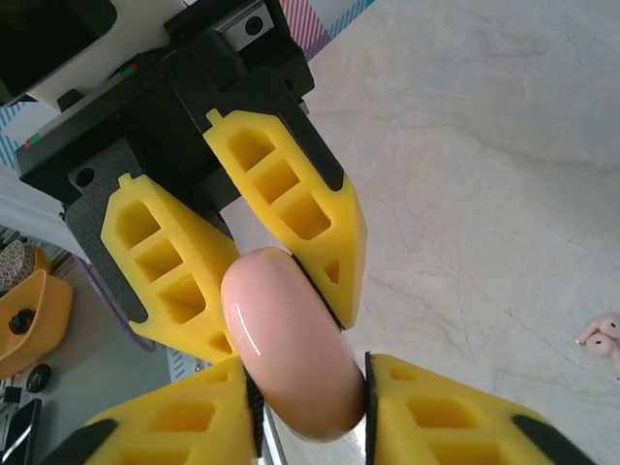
Q1. Would you say the table at 465,193 or the spot at 467,411 is farther from the camera?
A1. The table at 465,193

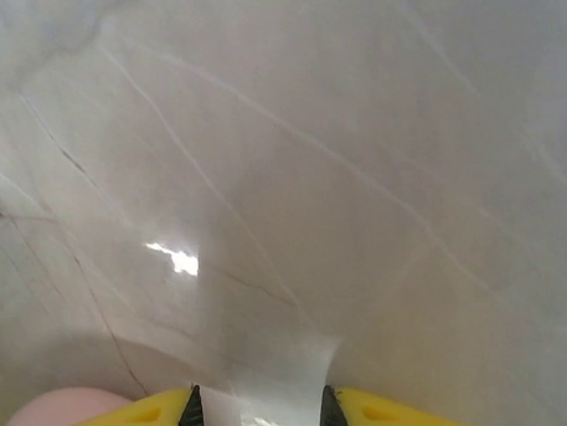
Q2. Would you say the pink disc at 61,407 or the spot at 144,62 is farther from the camera?
A2. The pink disc at 61,407

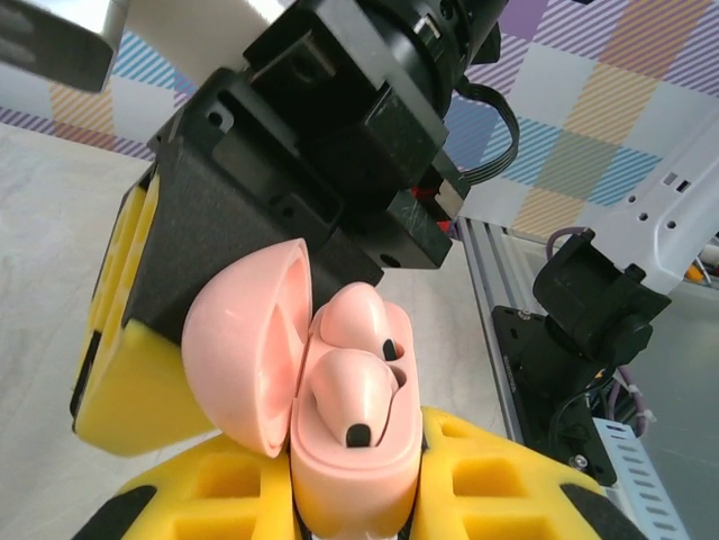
Q3. Would you say the spot at 81,498 or the glossy pink hinged case at 351,478 is farther from the camera?
A3. The spot at 81,498

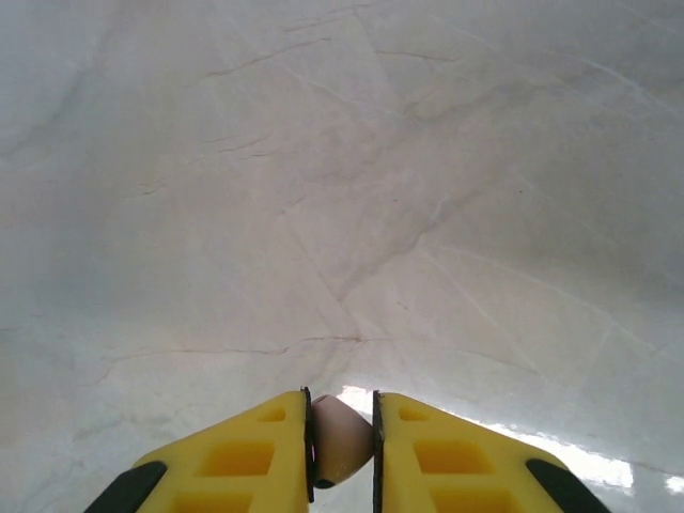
Q4. Would you say the spot at 30,107 or the earbud at 341,440 is farther from the camera?
A4. The spot at 30,107

